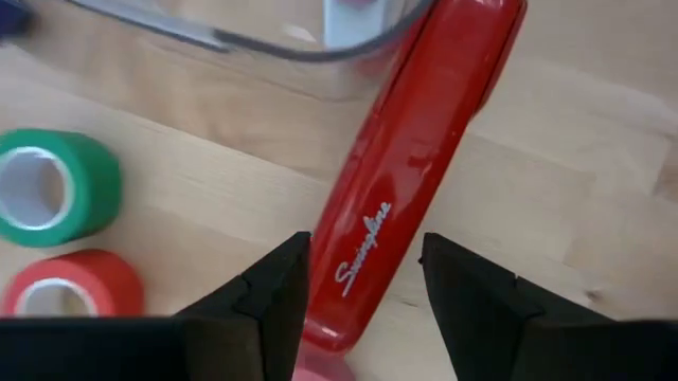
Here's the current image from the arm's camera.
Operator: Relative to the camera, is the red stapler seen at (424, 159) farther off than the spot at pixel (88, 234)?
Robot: No.
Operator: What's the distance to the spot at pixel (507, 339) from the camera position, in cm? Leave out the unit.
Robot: 6.3
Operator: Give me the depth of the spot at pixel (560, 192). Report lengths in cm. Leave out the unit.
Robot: 17.9
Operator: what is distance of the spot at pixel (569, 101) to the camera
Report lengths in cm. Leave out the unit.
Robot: 17.4
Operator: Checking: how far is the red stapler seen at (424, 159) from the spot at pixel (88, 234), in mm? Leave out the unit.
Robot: 185
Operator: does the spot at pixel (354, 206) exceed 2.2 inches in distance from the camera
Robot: Yes.
